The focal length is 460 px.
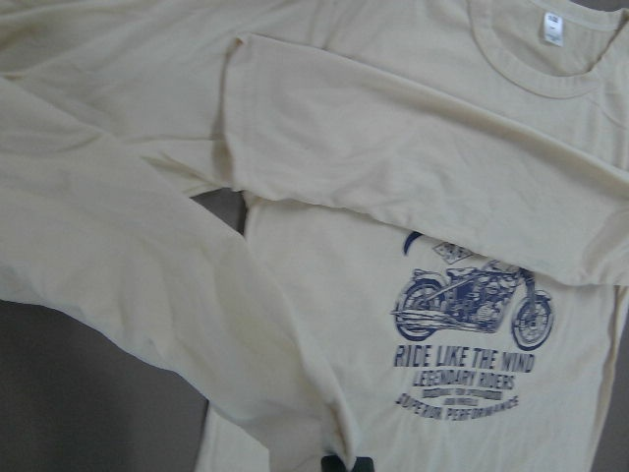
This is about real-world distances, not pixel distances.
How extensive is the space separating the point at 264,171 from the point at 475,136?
6.81 inches

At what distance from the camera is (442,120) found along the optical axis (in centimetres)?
34.2

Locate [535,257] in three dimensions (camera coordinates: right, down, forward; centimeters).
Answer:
(18.9, 1.6, 39.2)

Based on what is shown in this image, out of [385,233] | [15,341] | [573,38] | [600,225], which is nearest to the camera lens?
[15,341]

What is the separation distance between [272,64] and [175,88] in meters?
0.063

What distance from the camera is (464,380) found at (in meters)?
0.384

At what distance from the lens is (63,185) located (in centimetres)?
21.2

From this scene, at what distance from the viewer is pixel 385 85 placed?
32.0 centimetres

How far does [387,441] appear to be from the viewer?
1.162 feet

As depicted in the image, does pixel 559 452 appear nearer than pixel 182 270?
No

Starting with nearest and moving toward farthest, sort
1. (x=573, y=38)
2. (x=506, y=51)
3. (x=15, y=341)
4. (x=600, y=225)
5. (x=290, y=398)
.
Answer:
1. (x=290, y=398)
2. (x=15, y=341)
3. (x=506, y=51)
4. (x=573, y=38)
5. (x=600, y=225)

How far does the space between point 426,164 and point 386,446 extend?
0.717 feet

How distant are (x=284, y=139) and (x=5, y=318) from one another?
0.630 ft

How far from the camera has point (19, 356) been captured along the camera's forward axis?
0.257 metres

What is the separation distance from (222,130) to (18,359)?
0.581 feet

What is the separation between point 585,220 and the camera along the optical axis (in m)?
0.417

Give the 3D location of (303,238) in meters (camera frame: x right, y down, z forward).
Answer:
(-0.008, 0.000, 0.313)

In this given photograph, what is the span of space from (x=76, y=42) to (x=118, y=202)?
4.11 inches

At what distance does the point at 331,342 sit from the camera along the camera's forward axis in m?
0.327

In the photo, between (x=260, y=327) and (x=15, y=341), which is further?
(x=15, y=341)

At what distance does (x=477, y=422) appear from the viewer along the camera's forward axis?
0.393 metres

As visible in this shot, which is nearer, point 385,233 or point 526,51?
point 385,233

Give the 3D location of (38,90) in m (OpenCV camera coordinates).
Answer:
(-0.148, -0.079, 0.245)
